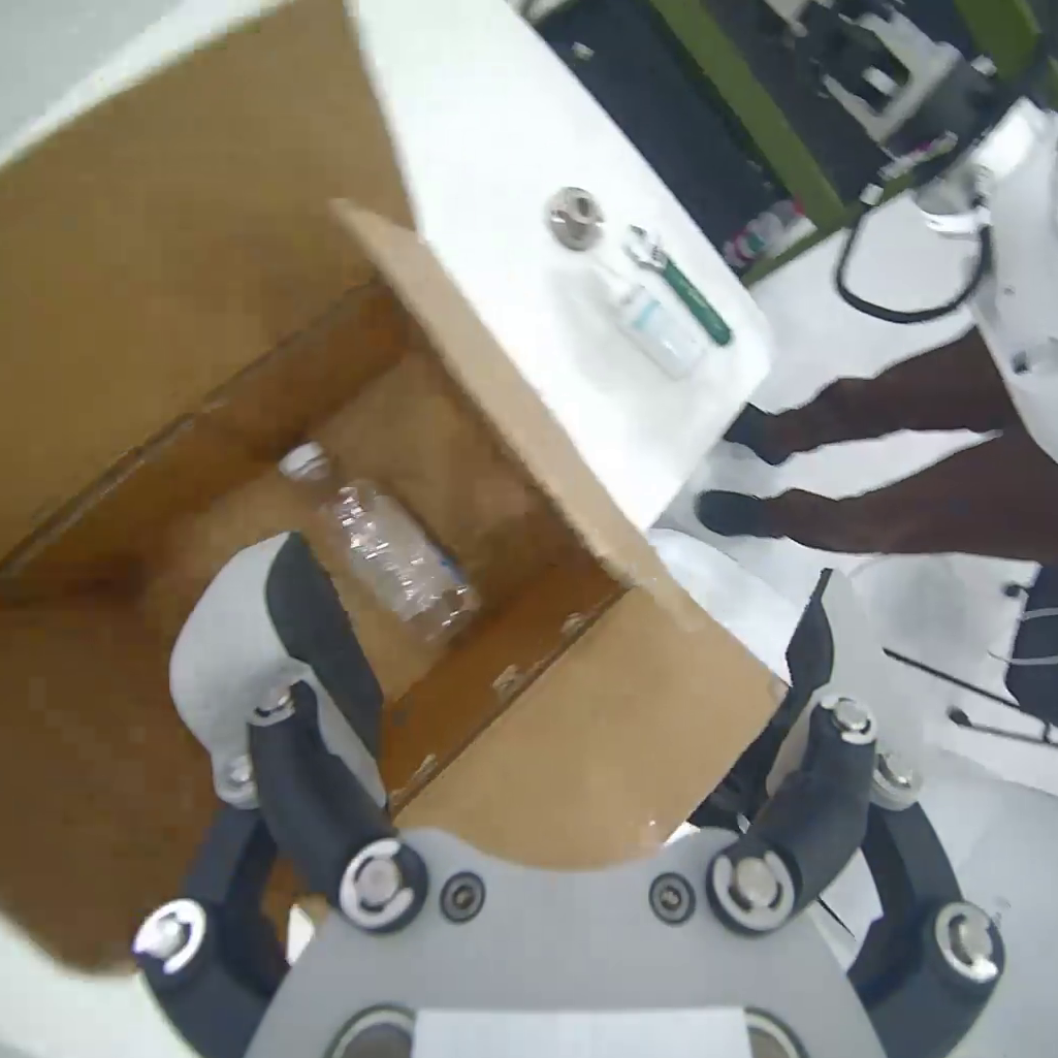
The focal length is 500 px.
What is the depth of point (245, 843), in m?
0.076
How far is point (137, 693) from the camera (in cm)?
27.7
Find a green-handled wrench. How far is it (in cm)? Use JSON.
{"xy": [643, 248], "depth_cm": 49.1}
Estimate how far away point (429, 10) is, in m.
0.408
